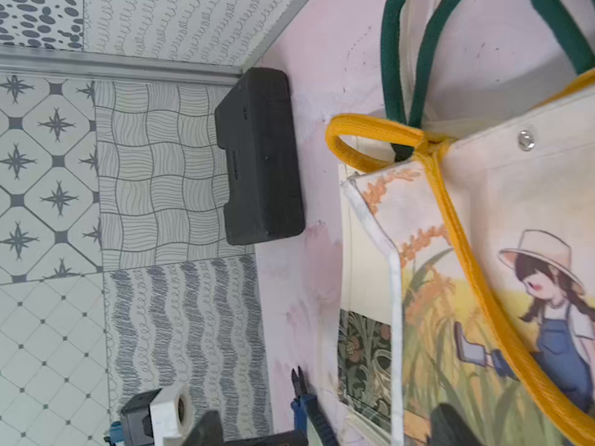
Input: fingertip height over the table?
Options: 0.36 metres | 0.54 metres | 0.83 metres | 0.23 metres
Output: 0.23 metres
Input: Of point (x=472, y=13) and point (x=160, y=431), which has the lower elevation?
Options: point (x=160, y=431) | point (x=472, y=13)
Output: point (x=472, y=13)
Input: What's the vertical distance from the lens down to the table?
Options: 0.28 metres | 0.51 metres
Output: 0.28 metres
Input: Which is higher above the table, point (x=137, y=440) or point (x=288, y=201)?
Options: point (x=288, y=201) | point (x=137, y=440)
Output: point (x=137, y=440)
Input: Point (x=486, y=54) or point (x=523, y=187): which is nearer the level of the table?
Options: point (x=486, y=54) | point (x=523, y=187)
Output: point (x=486, y=54)
